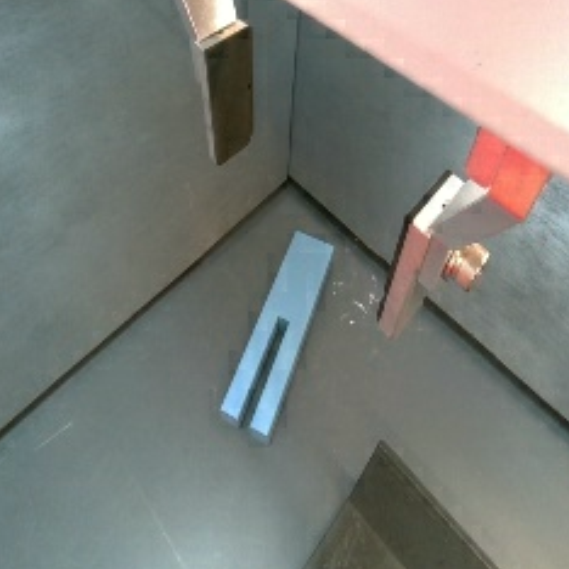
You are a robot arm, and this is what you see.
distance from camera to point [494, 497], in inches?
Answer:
10.6 inches
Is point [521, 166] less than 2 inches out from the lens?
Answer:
nope
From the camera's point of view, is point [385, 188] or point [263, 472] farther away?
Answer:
point [385, 188]
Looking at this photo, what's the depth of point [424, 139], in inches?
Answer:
13.4 inches
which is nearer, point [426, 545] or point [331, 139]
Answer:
point [426, 545]
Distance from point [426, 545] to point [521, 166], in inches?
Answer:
8.2 inches
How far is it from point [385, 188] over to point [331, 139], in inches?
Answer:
2.7 inches
